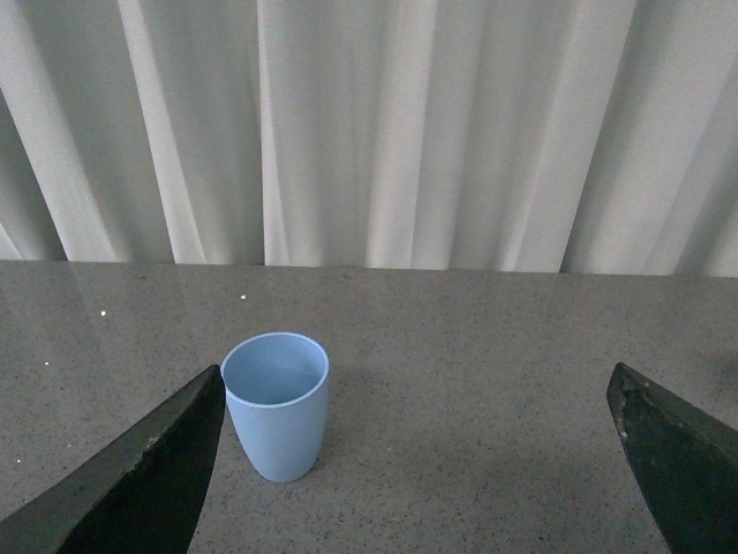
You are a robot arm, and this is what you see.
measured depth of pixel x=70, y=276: 64 centimetres.
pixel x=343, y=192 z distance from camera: 65 centimetres.
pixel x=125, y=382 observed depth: 47 centimetres.
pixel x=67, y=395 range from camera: 45 centimetres.
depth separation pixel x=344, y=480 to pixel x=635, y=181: 22 centimetres.
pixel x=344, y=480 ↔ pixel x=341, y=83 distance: 45 centimetres.
